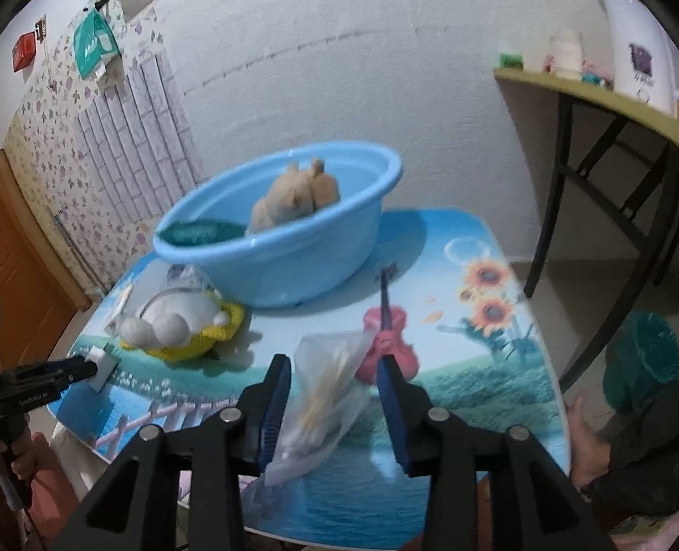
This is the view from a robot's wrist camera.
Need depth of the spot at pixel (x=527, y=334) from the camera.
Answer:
roughly 177 mm
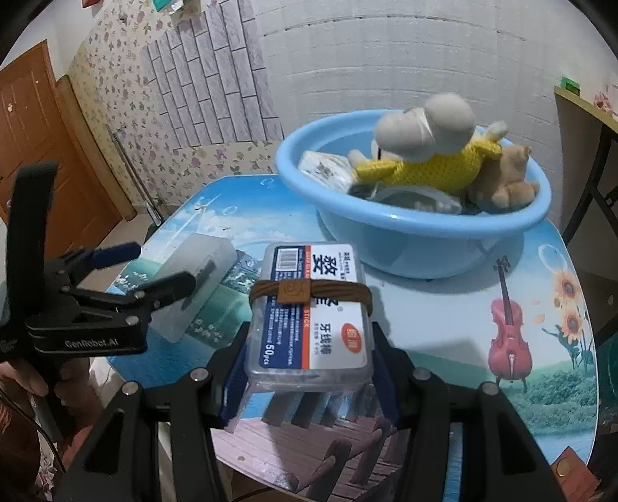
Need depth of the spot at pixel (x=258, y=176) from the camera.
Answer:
roughly 398 mm
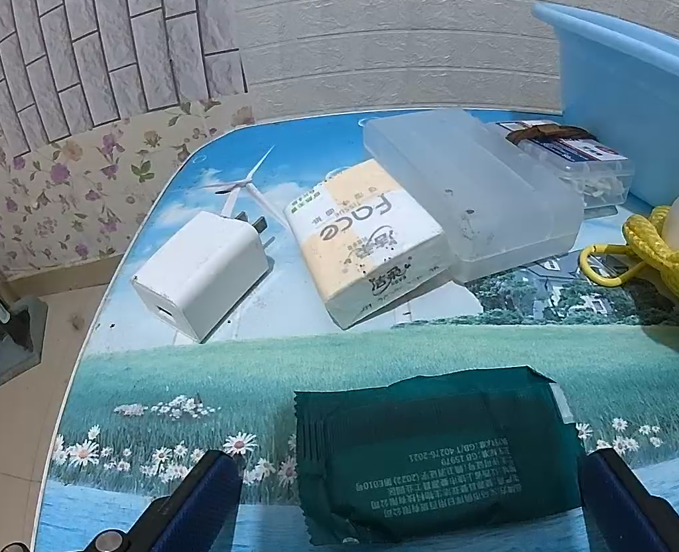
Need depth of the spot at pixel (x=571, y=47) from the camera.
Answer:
roughly 174 mm
